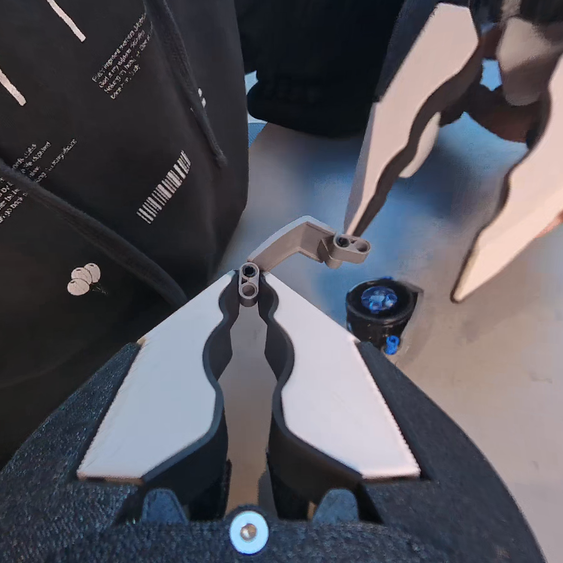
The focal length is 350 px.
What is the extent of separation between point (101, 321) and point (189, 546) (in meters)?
0.178

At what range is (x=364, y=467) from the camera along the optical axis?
0.063 metres

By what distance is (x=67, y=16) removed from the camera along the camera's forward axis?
6.12 inches

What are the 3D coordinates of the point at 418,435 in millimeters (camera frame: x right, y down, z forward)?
(28, 32, 71)

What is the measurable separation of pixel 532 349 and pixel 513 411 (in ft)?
0.110

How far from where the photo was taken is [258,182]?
12.62 inches

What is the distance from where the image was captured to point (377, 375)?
0.085 meters

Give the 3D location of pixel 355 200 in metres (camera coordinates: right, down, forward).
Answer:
(0.033, -0.036, 0.169)

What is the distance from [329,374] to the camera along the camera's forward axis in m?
0.084

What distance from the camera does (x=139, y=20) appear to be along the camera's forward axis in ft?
0.596

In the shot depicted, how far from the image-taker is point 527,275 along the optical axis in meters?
0.196

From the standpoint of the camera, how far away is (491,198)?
0.777 ft

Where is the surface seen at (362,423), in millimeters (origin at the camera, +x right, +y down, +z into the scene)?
(17, 30, 72)

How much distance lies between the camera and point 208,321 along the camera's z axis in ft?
0.330
